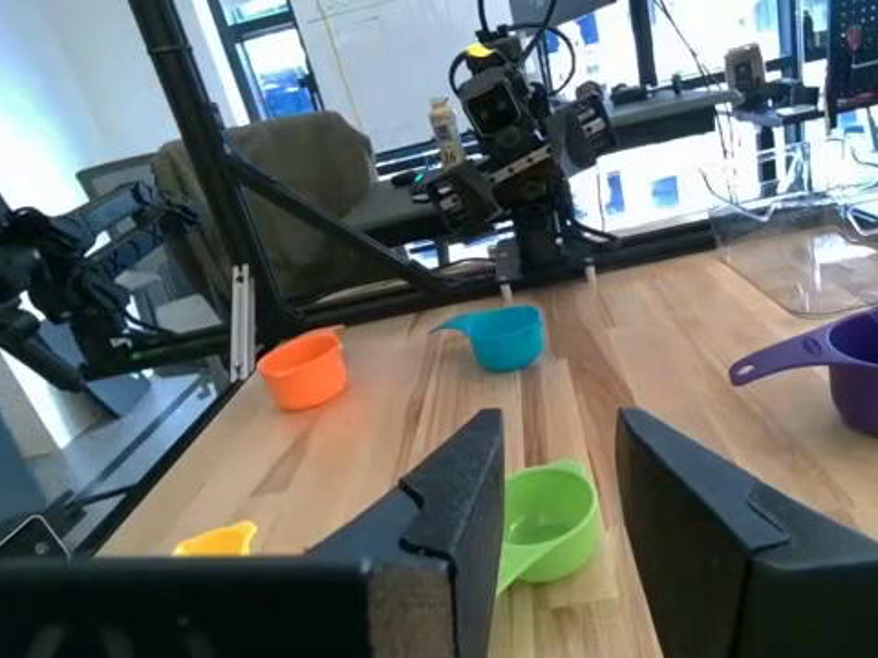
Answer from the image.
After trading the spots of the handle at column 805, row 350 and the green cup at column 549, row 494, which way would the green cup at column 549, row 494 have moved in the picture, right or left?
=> Right
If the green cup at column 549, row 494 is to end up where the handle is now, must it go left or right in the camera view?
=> Right
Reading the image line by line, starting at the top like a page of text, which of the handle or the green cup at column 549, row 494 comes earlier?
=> The handle
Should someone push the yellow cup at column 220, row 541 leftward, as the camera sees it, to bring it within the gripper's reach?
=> No
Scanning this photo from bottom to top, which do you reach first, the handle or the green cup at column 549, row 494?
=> The green cup
